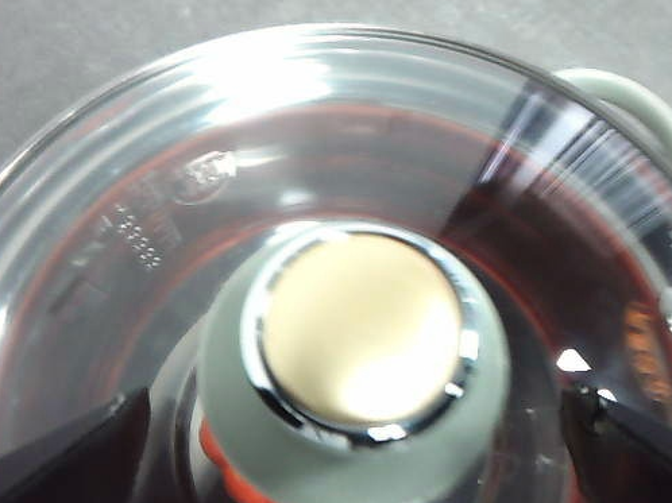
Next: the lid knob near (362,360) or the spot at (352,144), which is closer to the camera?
lid knob near (362,360)
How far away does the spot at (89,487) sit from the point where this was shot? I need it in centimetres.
11
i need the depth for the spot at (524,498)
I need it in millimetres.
229
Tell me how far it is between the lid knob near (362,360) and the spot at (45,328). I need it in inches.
5
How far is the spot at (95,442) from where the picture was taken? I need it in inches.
4
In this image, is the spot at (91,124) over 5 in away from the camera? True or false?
true
